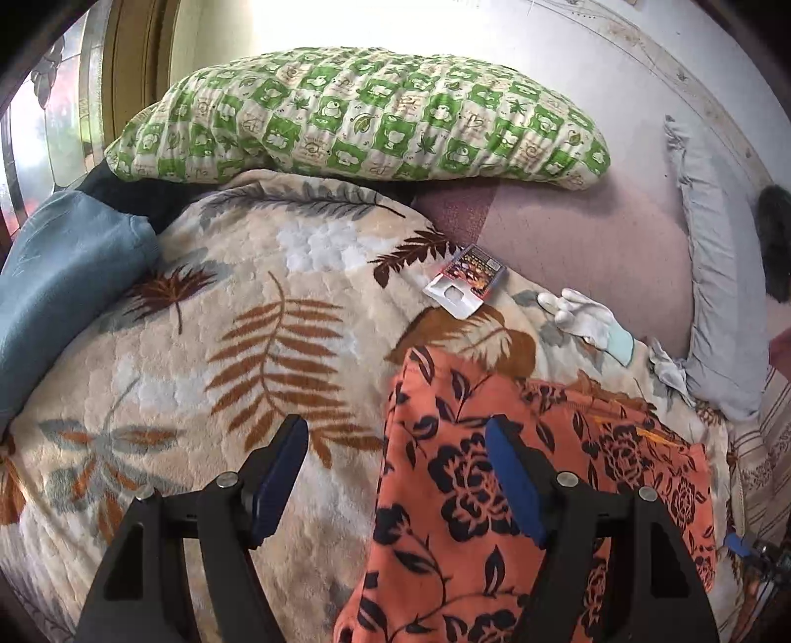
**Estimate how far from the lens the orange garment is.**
171 millimetres.

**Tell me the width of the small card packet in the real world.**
Around 60 millimetres across.

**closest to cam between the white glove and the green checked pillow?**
The green checked pillow is closer to the camera.

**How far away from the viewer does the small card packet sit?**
I'd estimate 328 millimetres.

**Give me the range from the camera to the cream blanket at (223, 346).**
Roughly 219 millimetres from the viewpoint.

